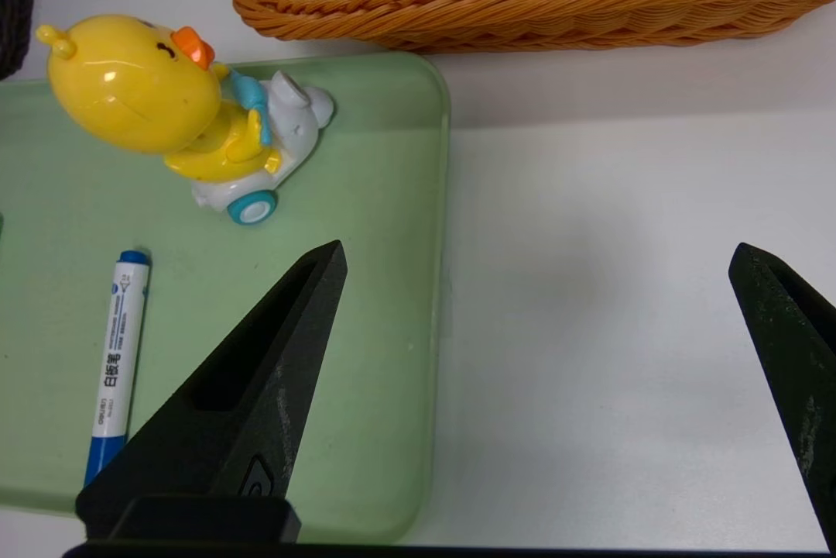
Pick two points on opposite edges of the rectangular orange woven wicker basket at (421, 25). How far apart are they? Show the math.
Physical size ≈ 24.3 cm
Edge pixels: (251, 26), (786, 26)
Size in pixels = 786 - 251 = 535 px
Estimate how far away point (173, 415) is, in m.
0.076
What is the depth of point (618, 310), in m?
0.252
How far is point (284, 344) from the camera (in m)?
0.091
